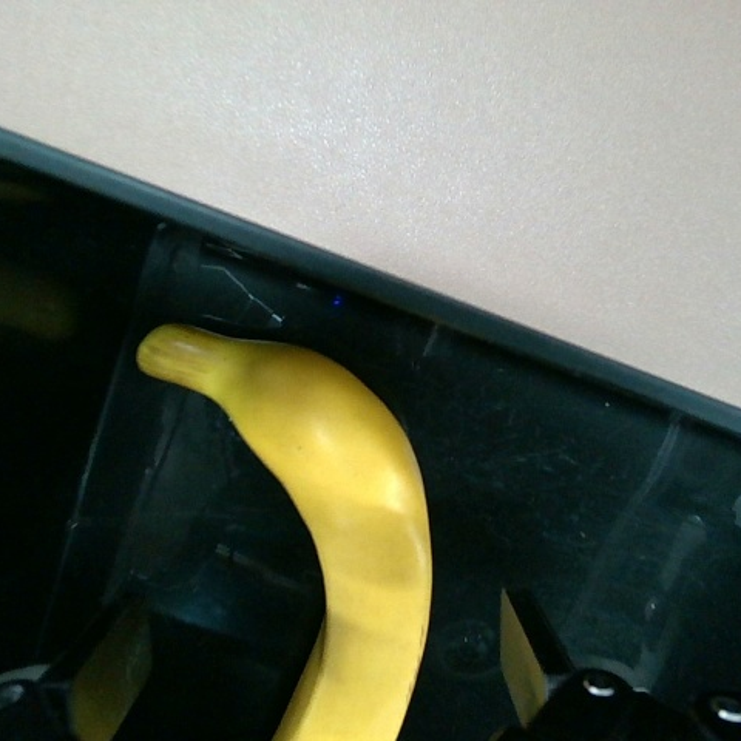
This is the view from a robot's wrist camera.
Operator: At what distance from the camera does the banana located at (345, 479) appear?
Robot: 6 in from the camera.
